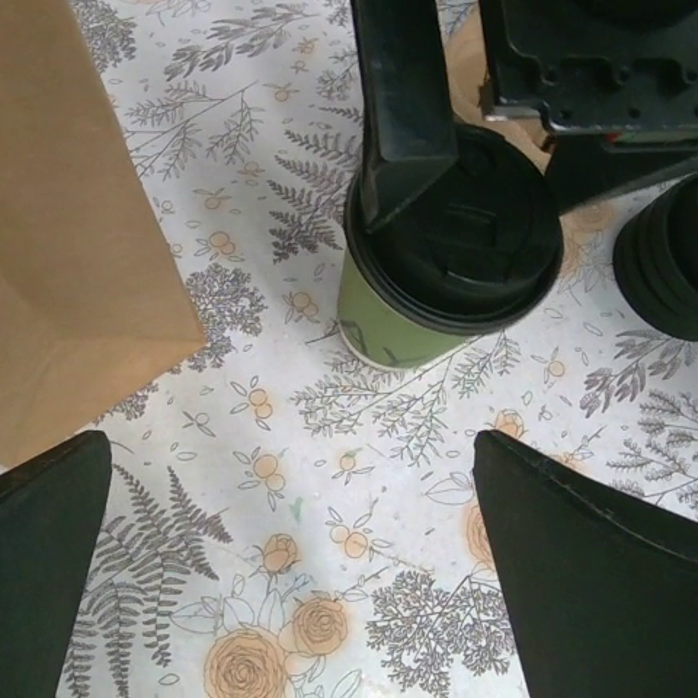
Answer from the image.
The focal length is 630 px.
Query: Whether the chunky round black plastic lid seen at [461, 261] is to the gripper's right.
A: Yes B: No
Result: A: Yes
